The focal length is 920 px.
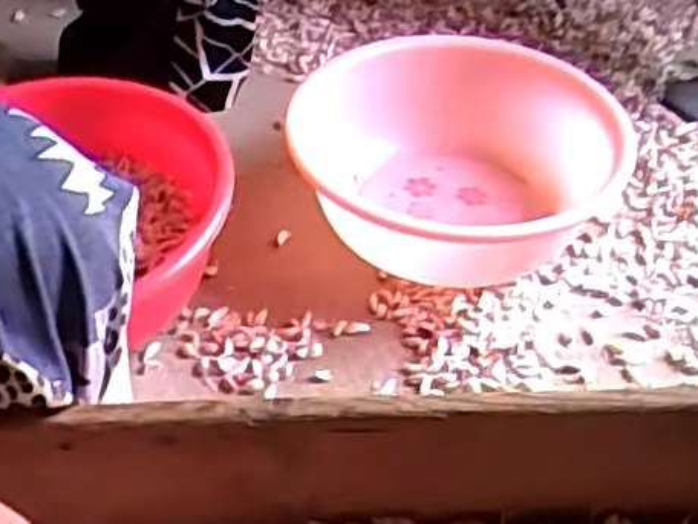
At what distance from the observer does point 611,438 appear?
0.35 metres

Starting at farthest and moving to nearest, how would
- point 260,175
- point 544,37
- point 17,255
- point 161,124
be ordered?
point 544,37, point 260,175, point 161,124, point 17,255

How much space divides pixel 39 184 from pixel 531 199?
0.82m

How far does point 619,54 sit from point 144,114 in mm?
655

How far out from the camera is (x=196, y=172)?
1.01 meters

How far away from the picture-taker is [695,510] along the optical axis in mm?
380

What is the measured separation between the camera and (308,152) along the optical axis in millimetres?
1072

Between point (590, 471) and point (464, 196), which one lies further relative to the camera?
point (464, 196)

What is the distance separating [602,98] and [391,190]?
0.854 feet

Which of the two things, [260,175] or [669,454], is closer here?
[669,454]

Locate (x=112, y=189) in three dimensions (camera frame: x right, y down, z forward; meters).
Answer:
(-0.097, -0.030, 0.382)

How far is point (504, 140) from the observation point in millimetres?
1073

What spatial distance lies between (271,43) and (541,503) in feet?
3.50

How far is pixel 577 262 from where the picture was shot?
39.37 inches

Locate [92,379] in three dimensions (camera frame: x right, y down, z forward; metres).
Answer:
(-0.099, 0.045, 0.362)

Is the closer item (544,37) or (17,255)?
(17,255)

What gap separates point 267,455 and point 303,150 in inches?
29.22

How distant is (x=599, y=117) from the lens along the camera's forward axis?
1.02 m

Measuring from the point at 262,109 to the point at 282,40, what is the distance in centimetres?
15.6

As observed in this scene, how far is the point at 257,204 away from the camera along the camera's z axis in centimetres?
105.7

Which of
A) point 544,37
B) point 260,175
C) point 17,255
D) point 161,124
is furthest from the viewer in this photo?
point 544,37

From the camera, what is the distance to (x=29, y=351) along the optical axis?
33.2 centimetres

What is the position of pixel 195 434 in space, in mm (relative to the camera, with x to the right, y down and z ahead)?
(-57, 64, 345)
